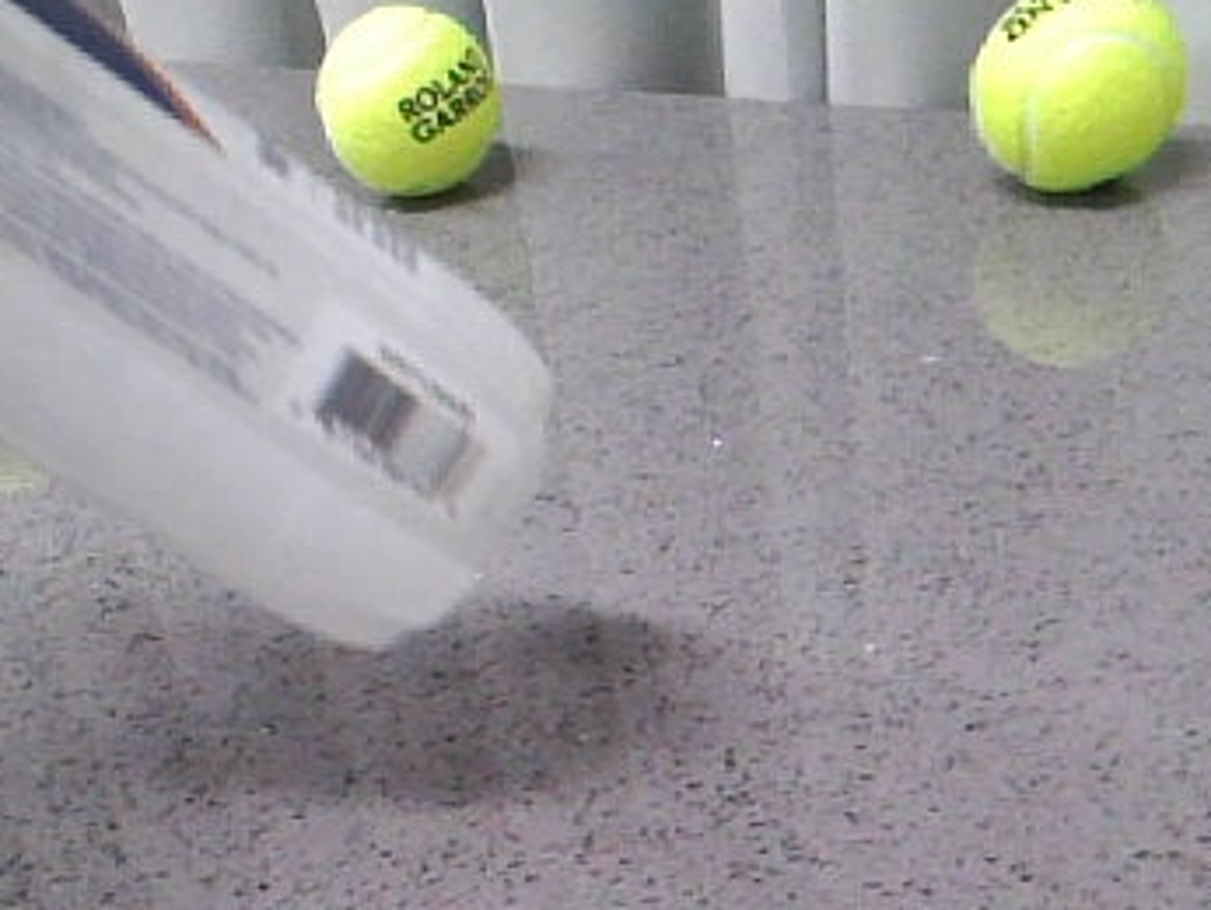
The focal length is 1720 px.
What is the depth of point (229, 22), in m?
0.85
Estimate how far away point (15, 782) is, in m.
0.39
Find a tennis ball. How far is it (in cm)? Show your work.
Position in the image: (1083, 68)
Edges: (971, 85), (1184, 85)
Size in the image = 1184 - 971 = 213 px
Physical size ~ 6.8 cm
Depth = focal length * physical size / size in the image = 1720 * 6.8 / 213 = 54.9 cm
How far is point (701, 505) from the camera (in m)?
0.46
